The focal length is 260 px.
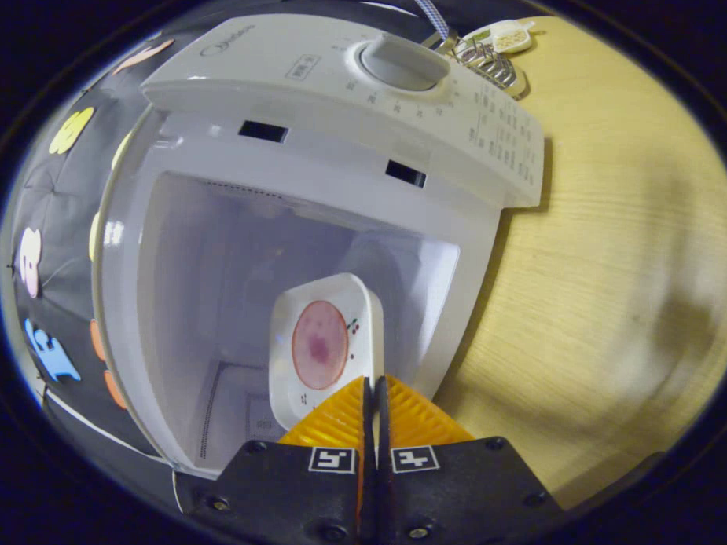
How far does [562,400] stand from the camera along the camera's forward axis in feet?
0.296

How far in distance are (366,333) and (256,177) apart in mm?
117

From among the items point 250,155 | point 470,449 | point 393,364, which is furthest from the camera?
point 393,364

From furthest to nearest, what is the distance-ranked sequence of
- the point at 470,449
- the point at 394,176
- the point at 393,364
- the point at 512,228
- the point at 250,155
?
the point at 393,364 → the point at 512,228 → the point at 394,176 → the point at 250,155 → the point at 470,449

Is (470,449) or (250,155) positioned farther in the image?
(250,155)

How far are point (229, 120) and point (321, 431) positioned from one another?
0.165 meters

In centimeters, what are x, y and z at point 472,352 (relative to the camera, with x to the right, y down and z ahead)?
(8.2, 6.8, 16.8)

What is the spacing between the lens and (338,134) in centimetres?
10.5

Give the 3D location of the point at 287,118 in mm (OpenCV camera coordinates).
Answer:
(-35, -81, 92)

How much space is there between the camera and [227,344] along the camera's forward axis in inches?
16.81

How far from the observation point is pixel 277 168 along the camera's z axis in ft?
0.344

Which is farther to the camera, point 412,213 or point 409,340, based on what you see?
point 409,340

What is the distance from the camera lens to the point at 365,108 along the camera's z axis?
81 mm

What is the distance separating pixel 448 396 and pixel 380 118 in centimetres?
21.5

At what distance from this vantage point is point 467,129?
0.095 m

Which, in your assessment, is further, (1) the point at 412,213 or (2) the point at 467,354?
(2) the point at 467,354

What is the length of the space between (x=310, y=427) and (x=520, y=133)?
207 mm

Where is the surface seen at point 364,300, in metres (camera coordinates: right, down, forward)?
(0.001, 0.020, 0.160)

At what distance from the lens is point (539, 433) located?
0.301ft

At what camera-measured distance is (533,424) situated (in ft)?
0.326

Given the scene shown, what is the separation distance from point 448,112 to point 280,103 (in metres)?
0.075

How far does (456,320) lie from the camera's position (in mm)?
160

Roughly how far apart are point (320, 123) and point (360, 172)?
35mm
